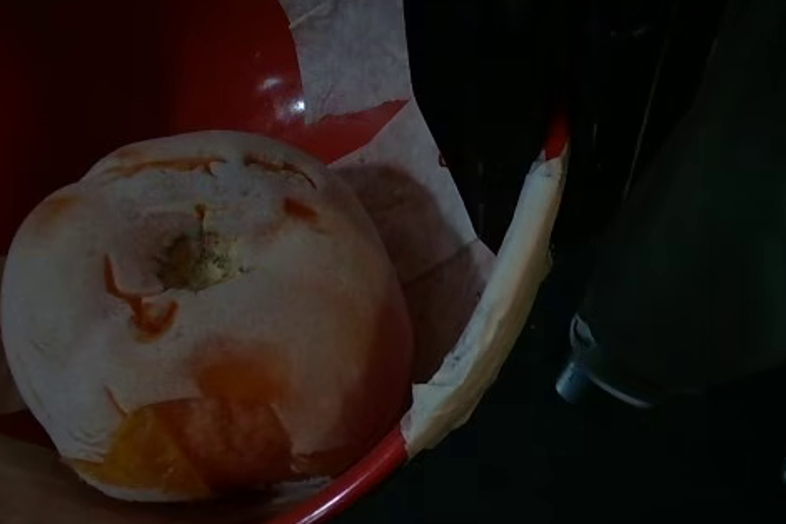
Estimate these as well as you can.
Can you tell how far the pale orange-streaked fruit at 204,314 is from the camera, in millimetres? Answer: 94 millimetres
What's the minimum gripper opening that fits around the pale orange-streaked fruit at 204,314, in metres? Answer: 0.060 metres
